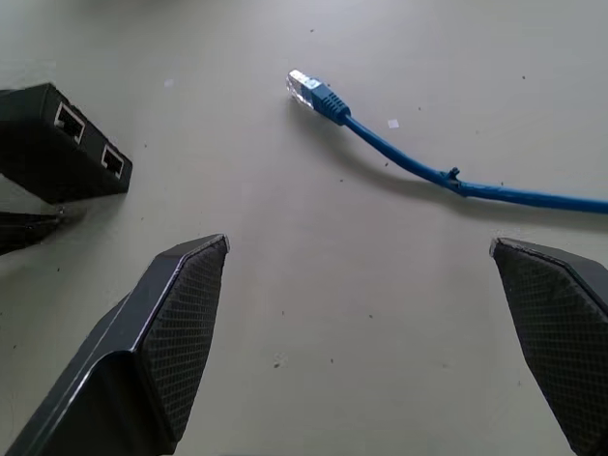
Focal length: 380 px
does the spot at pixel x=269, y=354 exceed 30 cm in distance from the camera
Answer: No.
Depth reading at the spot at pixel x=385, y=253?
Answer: 14.7 cm.
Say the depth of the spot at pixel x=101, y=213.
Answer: 18.3 cm.
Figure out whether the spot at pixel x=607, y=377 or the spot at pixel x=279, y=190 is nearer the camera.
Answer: The spot at pixel x=607, y=377.
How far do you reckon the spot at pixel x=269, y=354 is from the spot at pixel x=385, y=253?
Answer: 5.7 cm.
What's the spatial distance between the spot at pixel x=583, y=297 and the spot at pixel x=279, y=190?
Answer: 12.2 cm.
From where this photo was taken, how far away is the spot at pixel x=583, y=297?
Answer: 6.8 cm.
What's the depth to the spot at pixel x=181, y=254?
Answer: 7.8 cm.
